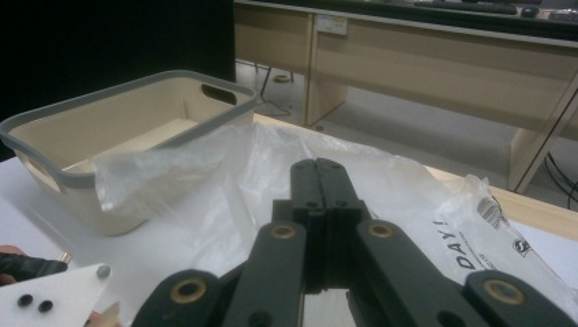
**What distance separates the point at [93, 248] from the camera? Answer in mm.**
around 300 millimetres

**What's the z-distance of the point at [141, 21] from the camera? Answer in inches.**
around 38 inches

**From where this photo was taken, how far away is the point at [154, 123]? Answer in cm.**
around 50 centimetres

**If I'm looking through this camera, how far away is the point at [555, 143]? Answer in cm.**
around 157 centimetres

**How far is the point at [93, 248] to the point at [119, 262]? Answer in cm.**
around 4 centimetres

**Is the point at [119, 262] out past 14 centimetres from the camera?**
yes

